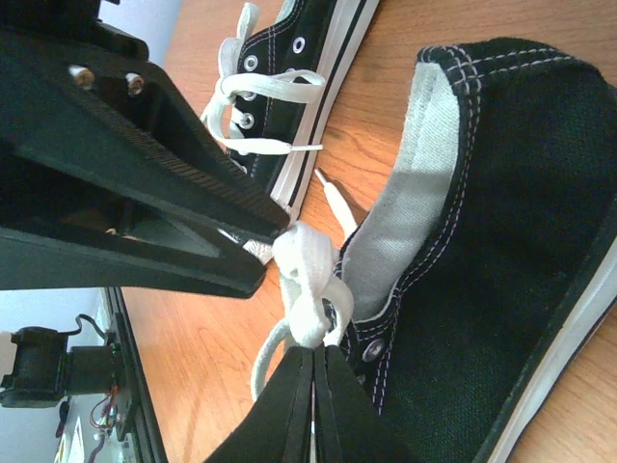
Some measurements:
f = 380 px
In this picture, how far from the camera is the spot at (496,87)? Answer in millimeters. 86
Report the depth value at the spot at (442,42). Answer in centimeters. 17.8
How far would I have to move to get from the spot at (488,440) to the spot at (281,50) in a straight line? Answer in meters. 0.217
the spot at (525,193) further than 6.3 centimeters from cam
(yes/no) Yes
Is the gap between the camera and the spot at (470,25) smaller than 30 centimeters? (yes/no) Yes
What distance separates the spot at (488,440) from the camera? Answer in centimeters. 10.9
